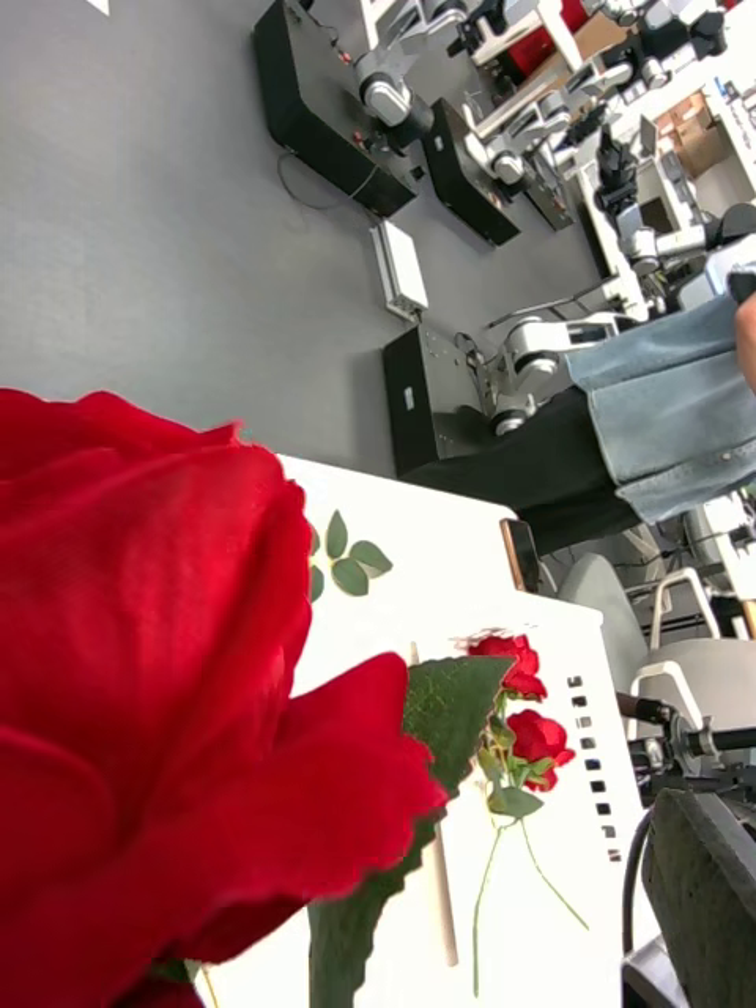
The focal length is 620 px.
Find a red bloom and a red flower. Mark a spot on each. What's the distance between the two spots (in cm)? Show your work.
Red bloom: pixel (528, 687), depth ≈ 70.3 cm
Red flower: pixel (534, 736), depth ≈ 69.1 cm
Difference across the image ≈ 5.2 cm
Depth difference = 70.3 - 69.1 = 1.2 cm
Distance = sqrt(difference across the image^2 + depth difference^2) = sqrt(5.2^2 + 1.2^2) = 5.3 cm
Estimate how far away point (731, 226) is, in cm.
188.2
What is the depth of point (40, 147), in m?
1.498
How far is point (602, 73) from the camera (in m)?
3.351
